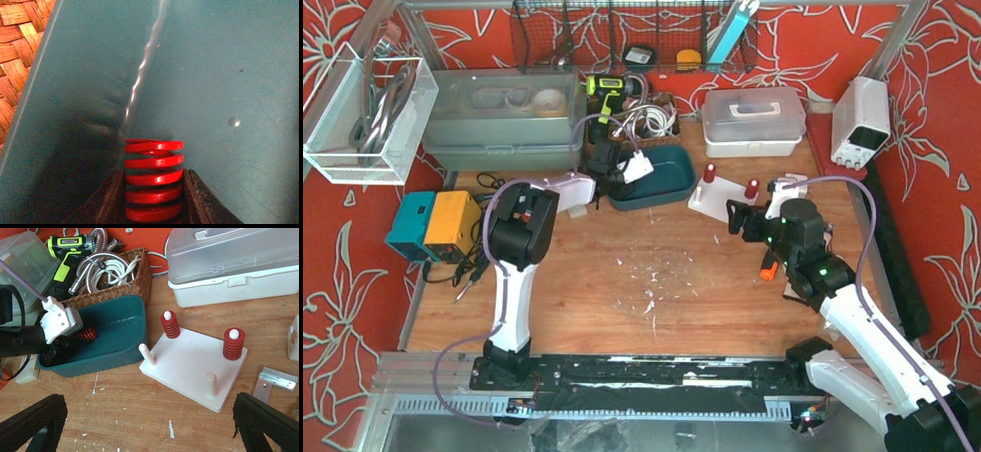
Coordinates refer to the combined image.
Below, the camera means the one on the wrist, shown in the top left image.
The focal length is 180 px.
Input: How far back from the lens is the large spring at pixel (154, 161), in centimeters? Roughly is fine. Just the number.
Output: 8
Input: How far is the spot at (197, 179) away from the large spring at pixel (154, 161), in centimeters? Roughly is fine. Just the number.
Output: 2
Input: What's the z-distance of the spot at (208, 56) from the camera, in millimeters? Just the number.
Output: 112
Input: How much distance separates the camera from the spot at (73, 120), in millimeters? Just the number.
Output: 95
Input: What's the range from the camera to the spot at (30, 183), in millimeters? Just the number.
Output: 82
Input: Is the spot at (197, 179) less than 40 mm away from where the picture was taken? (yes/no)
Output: no
